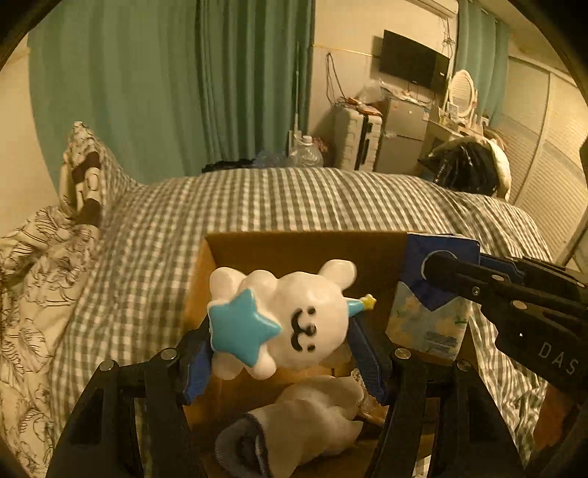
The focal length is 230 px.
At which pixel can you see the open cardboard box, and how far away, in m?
[279,250], 0.200 m

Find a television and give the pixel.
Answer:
(413,63)

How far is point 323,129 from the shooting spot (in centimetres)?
179.5

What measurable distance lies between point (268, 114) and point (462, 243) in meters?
2.019

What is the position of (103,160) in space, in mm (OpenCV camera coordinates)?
(-310, -156, 271)

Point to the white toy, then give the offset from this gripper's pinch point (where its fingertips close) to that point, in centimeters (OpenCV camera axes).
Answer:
(290, 324), offset (0.3, -0.8, -5.0)

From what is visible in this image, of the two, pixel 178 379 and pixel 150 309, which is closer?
pixel 178 379

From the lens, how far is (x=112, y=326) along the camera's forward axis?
0.214 m

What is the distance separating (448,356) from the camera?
0.099m

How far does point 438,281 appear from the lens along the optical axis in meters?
0.107

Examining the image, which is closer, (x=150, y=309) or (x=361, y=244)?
(x=361, y=244)

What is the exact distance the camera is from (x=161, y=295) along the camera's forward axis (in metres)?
0.252

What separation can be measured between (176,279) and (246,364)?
226mm

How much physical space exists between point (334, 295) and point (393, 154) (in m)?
1.880

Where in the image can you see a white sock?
(301,423)

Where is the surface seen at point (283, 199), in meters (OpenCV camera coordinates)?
(-0.002, -0.089, 0.378)

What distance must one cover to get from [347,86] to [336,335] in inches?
81.87

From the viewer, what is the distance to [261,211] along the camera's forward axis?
36.2 centimetres

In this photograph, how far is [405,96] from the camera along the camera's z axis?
4.434 ft

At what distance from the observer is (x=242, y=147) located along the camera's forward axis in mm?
1927

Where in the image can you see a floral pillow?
(33, 279)

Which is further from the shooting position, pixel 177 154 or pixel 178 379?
pixel 177 154
